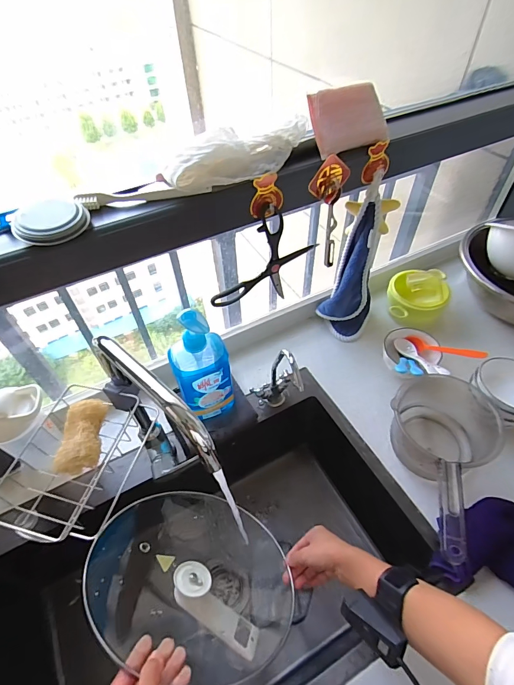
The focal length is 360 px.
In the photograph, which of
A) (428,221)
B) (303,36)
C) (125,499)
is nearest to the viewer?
(125,499)

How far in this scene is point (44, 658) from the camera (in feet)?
2.002

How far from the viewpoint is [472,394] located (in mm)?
637

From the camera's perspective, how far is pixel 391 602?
40.7 cm

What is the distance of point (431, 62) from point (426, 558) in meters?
1.197

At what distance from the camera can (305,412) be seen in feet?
2.697

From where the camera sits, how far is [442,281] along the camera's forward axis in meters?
0.784

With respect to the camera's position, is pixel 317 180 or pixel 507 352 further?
pixel 507 352

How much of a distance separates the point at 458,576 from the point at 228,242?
2.453 feet

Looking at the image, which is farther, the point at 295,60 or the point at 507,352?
the point at 295,60

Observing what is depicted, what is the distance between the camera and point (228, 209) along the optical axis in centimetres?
51.6

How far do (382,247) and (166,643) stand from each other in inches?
44.24

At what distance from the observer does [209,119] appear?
7.791ft

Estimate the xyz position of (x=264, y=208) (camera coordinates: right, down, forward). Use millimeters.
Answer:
(11, -193, 523)

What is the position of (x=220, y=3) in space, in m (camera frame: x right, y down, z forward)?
(-0.194, -1.787, 1.915)

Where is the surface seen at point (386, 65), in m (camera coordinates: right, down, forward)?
(0.396, -0.846, 1.111)

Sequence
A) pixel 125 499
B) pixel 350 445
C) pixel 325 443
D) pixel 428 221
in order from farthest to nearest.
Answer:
1. pixel 428 221
2. pixel 325 443
3. pixel 350 445
4. pixel 125 499

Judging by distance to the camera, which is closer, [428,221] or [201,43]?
[428,221]

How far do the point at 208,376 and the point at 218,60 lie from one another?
2268mm

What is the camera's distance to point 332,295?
2.525 ft

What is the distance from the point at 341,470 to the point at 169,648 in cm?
43.4

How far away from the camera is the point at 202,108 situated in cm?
234.7

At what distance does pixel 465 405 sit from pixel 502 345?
0.218 m
